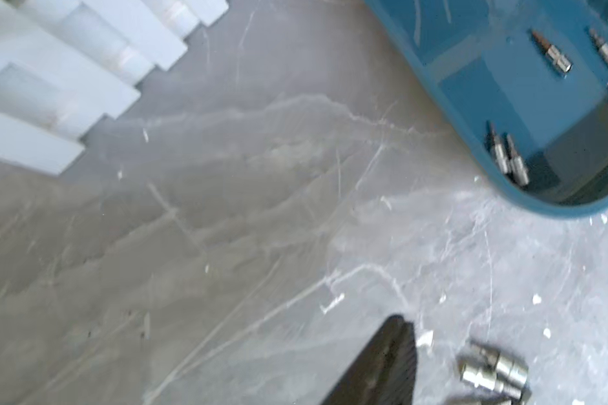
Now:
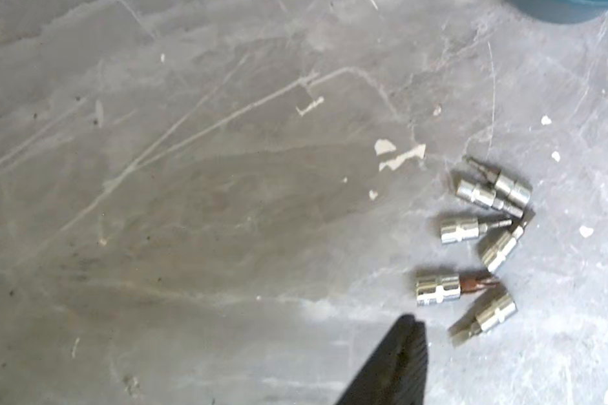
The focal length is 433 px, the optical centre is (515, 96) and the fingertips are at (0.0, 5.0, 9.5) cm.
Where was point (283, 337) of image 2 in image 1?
out of view
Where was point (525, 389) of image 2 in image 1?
out of view
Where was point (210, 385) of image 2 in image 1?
out of view
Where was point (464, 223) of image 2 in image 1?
out of view
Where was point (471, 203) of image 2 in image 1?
[474, 387]
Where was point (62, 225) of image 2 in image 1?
out of view
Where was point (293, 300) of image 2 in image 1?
out of view
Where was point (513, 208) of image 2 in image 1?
[512, 389]
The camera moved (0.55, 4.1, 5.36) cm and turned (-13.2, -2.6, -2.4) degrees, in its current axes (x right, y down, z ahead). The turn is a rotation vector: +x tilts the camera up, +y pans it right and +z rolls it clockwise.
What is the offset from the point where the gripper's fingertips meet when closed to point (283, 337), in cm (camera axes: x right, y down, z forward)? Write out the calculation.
Same point in image 1: out of view, so can't triangulate
Depth: about 19.3 cm
Right of the camera: about -10.4 cm
Down from the camera: about 10.1 cm
From the fingertips = (right, down, depth) - fingertips = (-10.4, 10.1, 19.3) - (0.0, 5.0, 9.5) = (-10.4, 5.1, 9.8) cm
Would closing now pinch that exact spot? no
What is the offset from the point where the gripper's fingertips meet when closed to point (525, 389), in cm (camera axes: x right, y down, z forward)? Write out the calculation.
Same point in image 1: out of view, so can't triangulate
Depth: about 20.4 cm
Right of the camera: about 0.5 cm
Down from the camera: about 13.0 cm
From the fingertips = (right, down, depth) - fingertips = (0.5, 13.0, 20.4) - (0.0, 5.0, 9.5) = (0.5, 8.0, 10.9) cm
Would closing now pinch that exact spot? no
